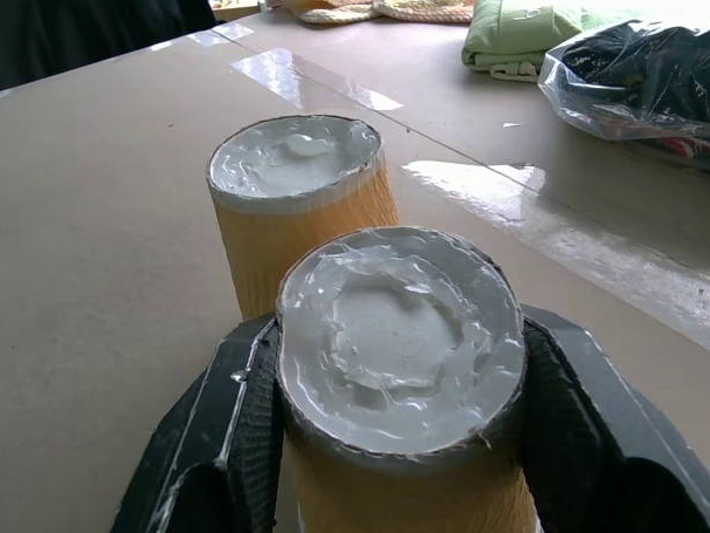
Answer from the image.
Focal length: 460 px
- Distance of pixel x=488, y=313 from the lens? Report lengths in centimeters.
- Approximately 8.7 centimeters.
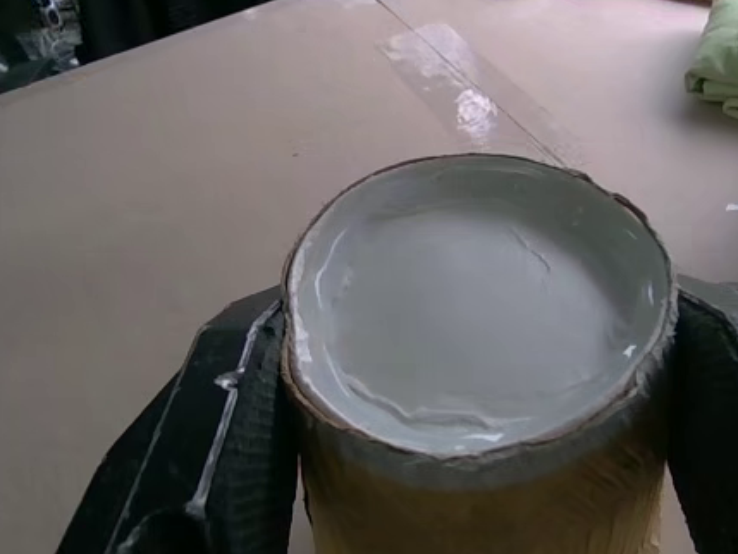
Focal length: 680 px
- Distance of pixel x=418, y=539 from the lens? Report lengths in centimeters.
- Approximately 7.7 centimeters.
